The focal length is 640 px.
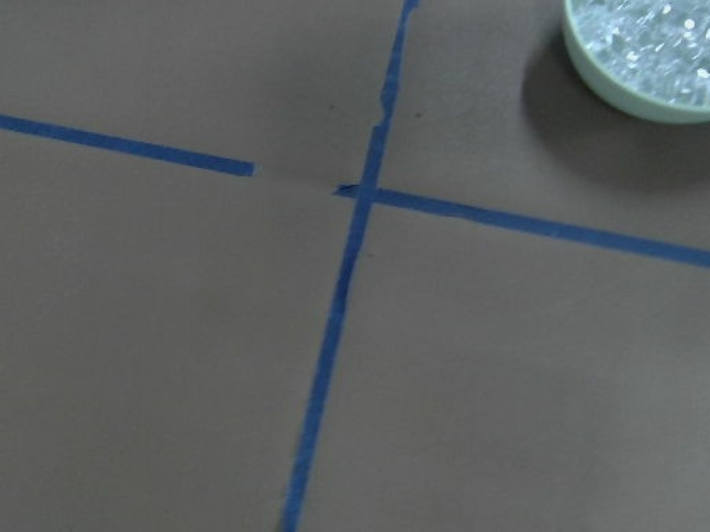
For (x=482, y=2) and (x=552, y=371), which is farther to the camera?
(x=482, y=2)

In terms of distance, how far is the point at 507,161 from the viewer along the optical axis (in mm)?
392

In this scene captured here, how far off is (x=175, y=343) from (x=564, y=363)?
224mm

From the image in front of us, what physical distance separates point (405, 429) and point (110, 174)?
0.793 ft

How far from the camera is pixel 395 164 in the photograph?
39.6cm

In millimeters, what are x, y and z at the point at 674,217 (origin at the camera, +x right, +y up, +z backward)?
(185, 28, -380)

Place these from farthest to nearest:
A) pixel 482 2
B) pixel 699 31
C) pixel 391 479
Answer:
pixel 482 2
pixel 699 31
pixel 391 479

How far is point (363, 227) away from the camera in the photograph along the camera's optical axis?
1.272 feet

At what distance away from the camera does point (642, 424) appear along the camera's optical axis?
35.5cm

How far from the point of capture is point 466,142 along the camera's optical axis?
15.61 inches

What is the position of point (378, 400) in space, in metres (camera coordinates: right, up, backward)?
(0.013, -0.076, -0.364)

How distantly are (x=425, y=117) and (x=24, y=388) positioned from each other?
29.4 cm

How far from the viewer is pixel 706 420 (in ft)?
1.161

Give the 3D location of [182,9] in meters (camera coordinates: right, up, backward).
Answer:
(-0.116, 0.174, -0.429)

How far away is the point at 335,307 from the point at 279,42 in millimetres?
180

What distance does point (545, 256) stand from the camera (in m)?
0.378

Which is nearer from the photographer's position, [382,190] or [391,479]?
[391,479]

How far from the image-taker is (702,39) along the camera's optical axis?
0.383 metres

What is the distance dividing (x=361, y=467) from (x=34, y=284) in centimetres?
22.9

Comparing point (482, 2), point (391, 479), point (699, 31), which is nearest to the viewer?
point (391, 479)

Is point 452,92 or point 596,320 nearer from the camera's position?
point 596,320

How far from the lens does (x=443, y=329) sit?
1.219ft

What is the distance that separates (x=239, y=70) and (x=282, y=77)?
2.9cm
